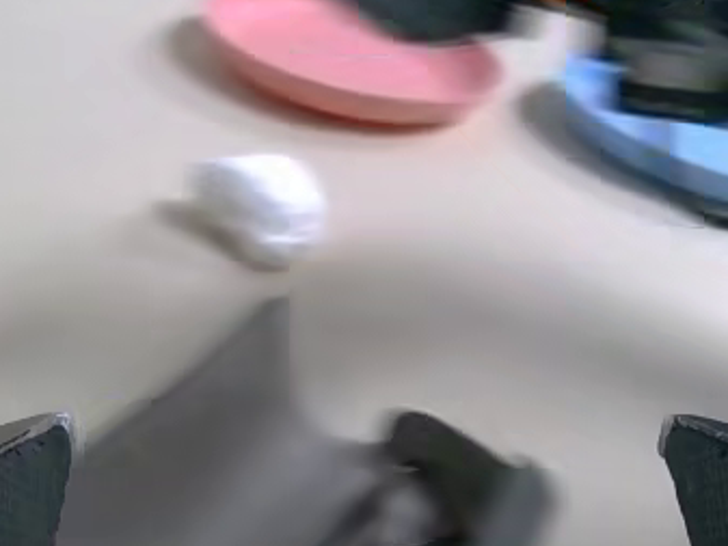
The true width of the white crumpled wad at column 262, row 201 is 5.7 cm.
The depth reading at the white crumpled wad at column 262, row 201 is 34.5 cm.
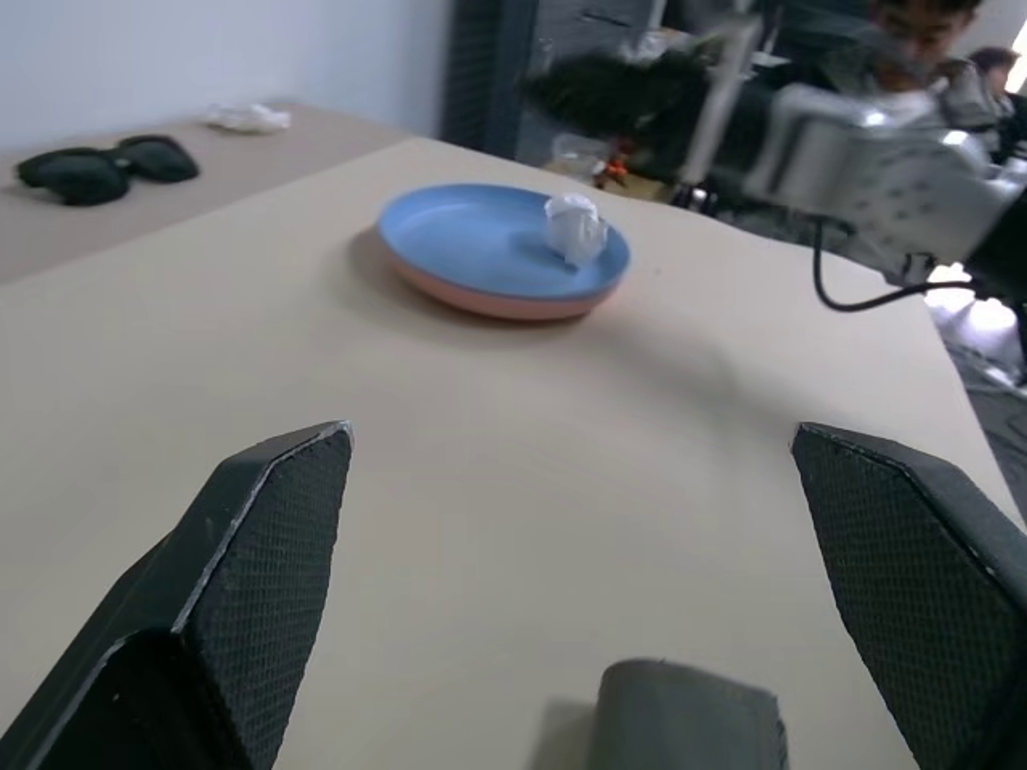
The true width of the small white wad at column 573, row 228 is 5.7 cm.
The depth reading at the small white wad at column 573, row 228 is 49.6 cm.
